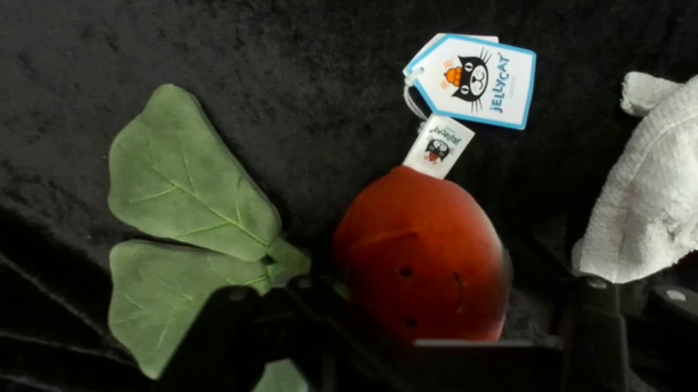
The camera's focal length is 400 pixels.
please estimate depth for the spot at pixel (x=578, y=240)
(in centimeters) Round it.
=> Approximately 19 cm.
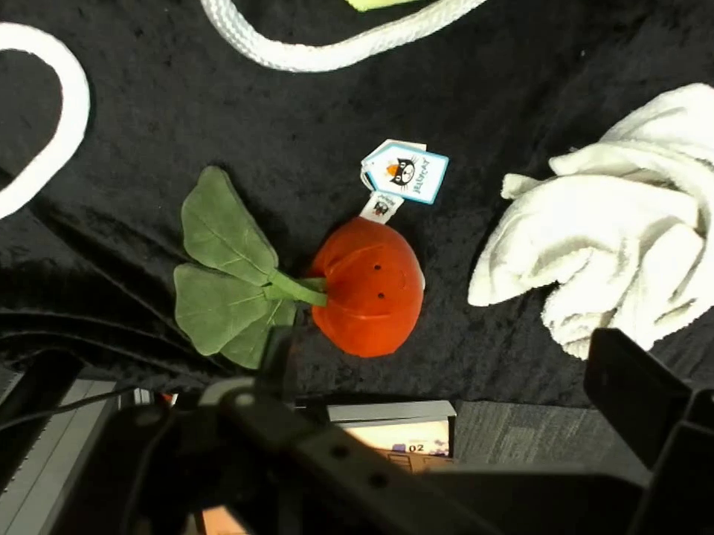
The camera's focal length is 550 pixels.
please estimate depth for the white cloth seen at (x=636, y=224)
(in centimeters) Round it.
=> Approximately 32 cm.
